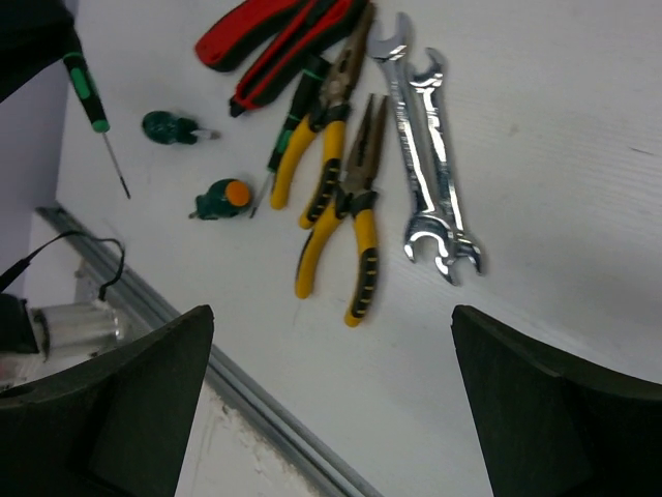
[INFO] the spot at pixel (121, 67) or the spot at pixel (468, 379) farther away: the spot at pixel (121, 67)
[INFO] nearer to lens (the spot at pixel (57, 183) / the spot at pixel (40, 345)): the spot at pixel (40, 345)
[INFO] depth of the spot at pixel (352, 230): 299 mm
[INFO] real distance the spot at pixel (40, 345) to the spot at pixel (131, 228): 159 mm
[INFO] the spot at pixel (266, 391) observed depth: 364 mm
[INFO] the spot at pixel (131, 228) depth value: 495 mm
